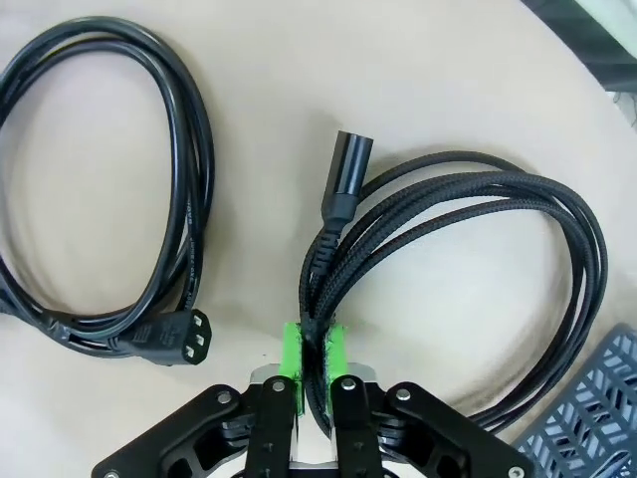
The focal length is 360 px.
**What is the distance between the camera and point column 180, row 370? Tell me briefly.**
Roughly 181 mm from the viewpoint.

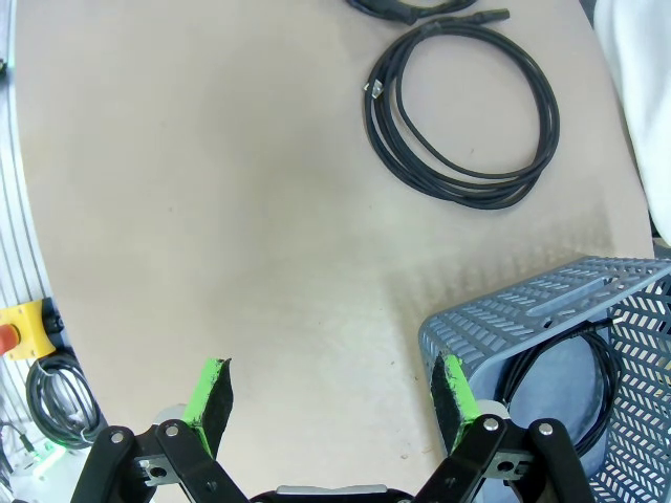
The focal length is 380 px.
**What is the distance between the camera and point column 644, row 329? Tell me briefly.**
Roughly 261 mm from the viewpoint.

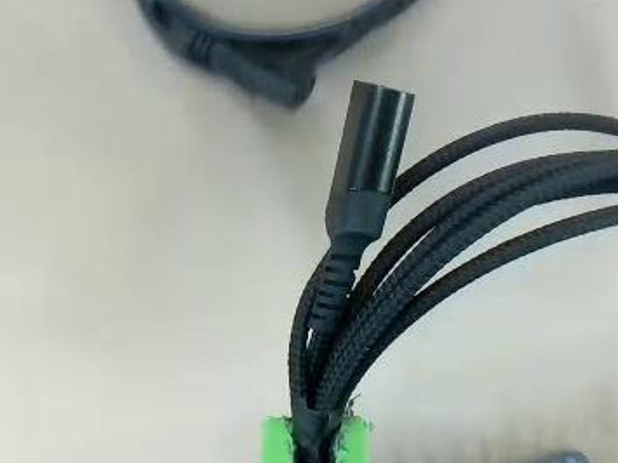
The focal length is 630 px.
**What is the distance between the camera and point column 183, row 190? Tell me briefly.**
Roughly 310 mm from the viewpoint.

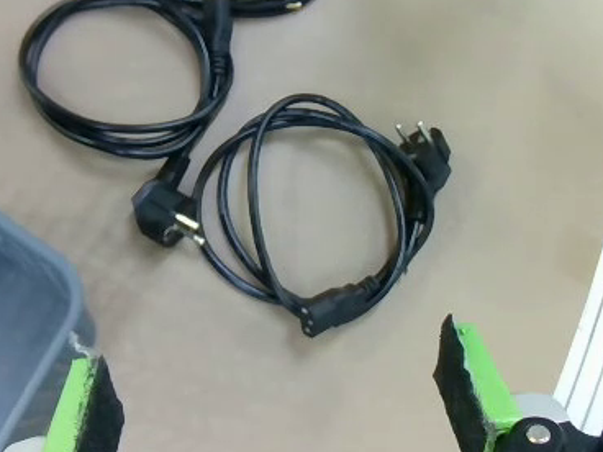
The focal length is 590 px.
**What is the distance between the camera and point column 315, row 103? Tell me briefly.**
Roughly 421 mm from the viewpoint.

